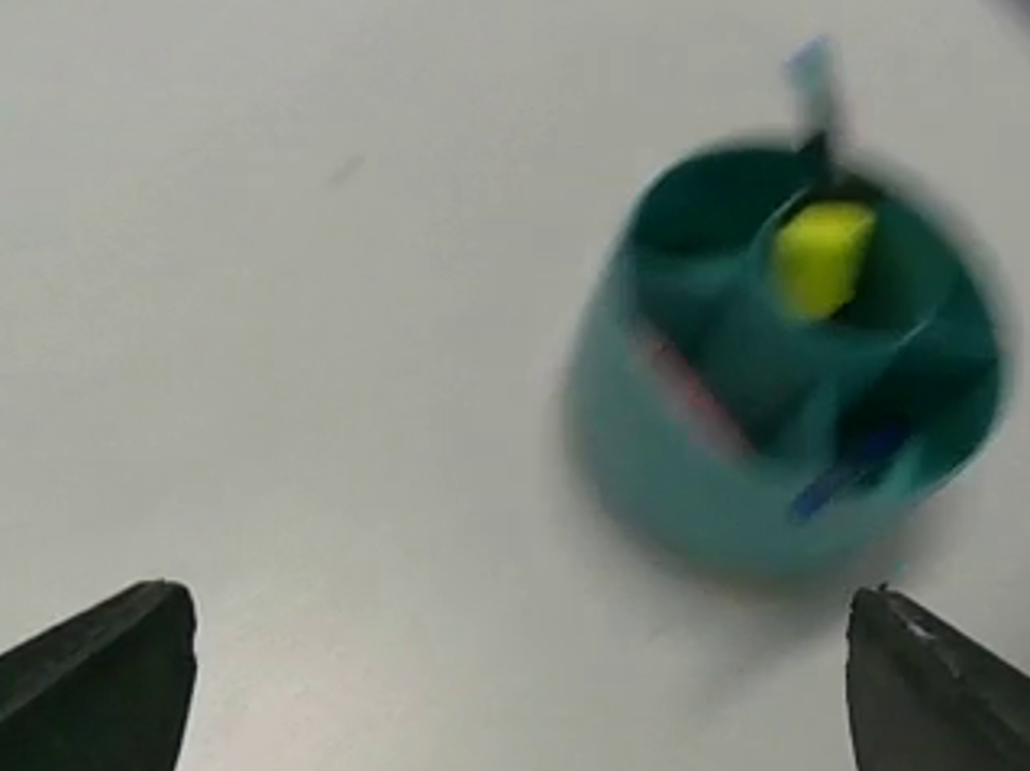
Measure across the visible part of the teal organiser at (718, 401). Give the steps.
Real size ≈ 14.3 cm
Edge pixels: (601, 284), (976, 451)
Size in pixels = sqrt((976 - 601)^2 + (451 - 284)^2) = 411 px
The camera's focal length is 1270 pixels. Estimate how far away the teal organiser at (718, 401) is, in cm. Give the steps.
Distance from the camera = focal length * real size / size in pixels = 1270 * 14.3 / 411 = 44.2 cm
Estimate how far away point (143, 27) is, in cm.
54.9
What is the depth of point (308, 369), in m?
0.496
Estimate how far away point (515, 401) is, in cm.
51.2
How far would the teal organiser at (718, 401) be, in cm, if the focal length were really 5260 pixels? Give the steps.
Distance from the camera = focal length * real size / size in pixels = 5260 * 14.3 / 411 = 183.0 cm
